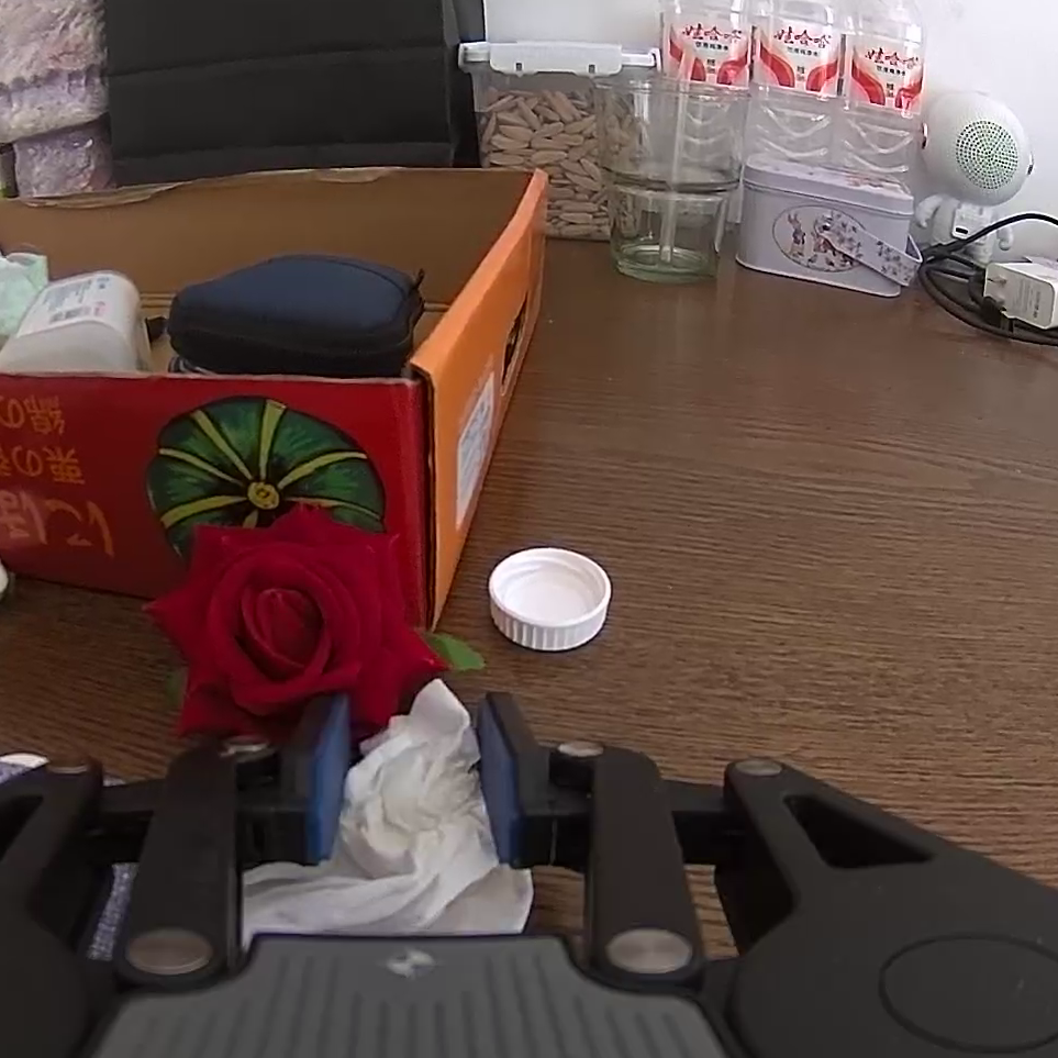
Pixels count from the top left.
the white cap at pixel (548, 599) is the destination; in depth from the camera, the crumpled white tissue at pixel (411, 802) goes farther
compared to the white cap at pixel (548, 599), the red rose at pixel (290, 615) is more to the left in this shot.
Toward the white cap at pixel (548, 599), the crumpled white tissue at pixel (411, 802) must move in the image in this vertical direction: up.
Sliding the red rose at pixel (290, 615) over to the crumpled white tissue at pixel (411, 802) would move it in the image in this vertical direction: down.
